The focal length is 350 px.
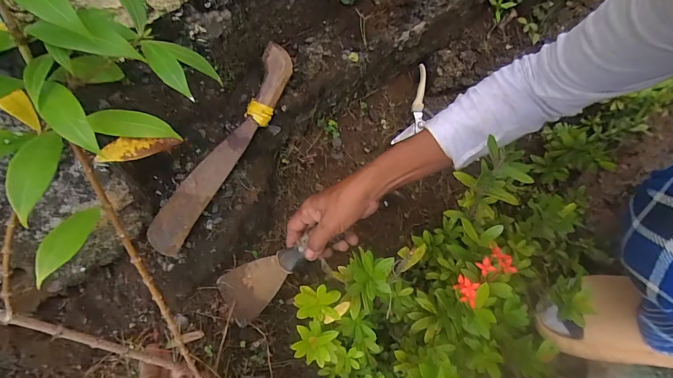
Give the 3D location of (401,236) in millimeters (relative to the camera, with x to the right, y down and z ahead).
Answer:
(102, 74, 552)

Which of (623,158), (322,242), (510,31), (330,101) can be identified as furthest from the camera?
(510,31)

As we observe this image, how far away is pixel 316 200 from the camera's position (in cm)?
41.9

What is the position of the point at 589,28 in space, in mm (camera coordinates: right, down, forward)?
(214, -136, 299)

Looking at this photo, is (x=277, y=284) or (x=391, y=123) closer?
(x=277, y=284)

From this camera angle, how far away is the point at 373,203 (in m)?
0.420

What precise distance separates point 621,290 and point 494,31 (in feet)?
1.666

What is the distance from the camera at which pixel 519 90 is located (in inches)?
14.40

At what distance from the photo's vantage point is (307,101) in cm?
53.1

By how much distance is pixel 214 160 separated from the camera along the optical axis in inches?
19.39

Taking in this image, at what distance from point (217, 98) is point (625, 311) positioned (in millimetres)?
624

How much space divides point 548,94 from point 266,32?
14.62 inches

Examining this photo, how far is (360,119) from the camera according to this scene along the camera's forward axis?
25.11 inches

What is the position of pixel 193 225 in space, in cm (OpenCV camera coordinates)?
(-19.9, 5.1, 49.3)

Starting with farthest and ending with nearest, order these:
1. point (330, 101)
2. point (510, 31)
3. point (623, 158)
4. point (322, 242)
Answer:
point (510, 31) > point (623, 158) > point (330, 101) > point (322, 242)

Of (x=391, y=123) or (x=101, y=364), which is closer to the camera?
(x=101, y=364)

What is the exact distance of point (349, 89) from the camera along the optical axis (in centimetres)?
57.0

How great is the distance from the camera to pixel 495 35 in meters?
0.702

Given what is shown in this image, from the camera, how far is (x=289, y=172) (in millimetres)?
594

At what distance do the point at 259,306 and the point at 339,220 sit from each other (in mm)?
159

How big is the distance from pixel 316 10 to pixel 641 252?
498 mm

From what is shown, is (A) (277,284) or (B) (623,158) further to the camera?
(B) (623,158)

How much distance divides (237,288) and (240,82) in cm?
30.0
